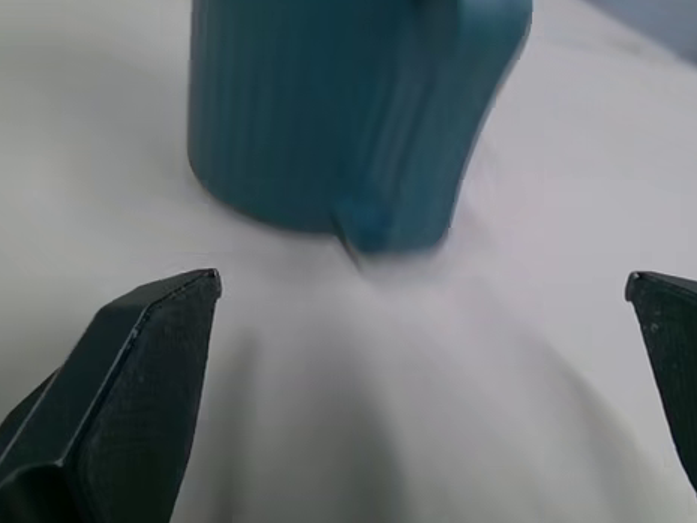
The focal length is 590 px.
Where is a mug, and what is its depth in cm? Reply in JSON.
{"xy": [360, 18], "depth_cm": 12.4}
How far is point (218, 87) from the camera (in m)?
0.144
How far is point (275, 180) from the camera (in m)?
0.152
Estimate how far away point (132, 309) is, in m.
0.075
